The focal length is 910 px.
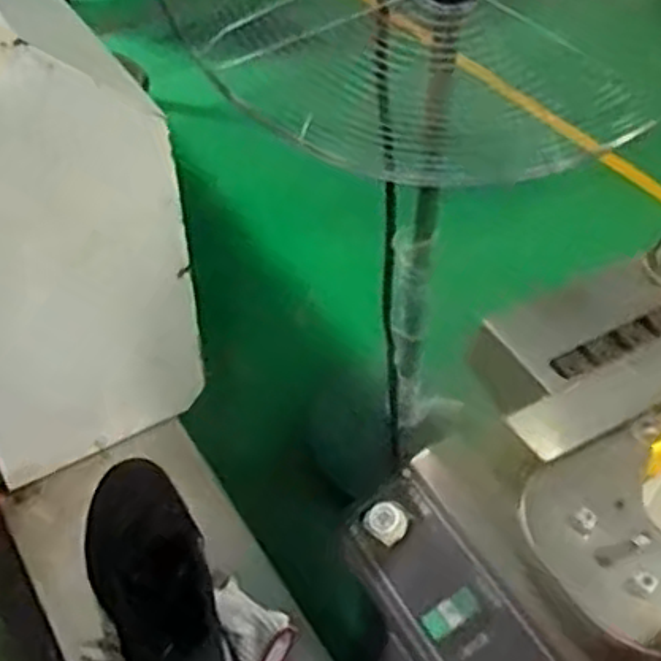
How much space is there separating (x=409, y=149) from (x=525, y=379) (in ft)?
2.09

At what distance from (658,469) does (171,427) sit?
1.836ft

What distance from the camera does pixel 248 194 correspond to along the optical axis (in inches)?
95.68

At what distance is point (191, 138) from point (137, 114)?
161.0 centimetres

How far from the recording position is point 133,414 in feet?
3.46

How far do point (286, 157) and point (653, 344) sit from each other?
1.60 metres

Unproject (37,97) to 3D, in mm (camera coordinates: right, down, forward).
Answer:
(-247, -196, 752)

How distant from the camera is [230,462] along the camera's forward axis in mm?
1782

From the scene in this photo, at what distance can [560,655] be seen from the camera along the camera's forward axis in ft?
2.54

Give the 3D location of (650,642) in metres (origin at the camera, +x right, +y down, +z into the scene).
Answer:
(0.231, 0.225, 0.664)

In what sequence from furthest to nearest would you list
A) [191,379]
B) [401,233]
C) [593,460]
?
[401,233]
[191,379]
[593,460]

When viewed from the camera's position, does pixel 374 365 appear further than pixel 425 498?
Yes

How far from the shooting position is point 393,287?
1.65 metres

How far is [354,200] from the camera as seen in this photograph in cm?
238.3

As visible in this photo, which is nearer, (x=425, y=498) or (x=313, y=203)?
(x=425, y=498)

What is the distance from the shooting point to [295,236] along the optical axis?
8.036ft

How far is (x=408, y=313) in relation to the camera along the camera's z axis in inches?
66.20

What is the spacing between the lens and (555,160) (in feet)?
4.37

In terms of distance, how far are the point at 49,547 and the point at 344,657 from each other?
0.87 metres

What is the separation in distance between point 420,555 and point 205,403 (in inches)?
38.19

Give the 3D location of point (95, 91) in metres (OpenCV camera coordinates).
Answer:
(-0.204, -0.208, 0.781)

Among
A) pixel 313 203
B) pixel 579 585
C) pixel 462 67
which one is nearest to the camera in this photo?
pixel 579 585

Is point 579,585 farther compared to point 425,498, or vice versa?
point 425,498
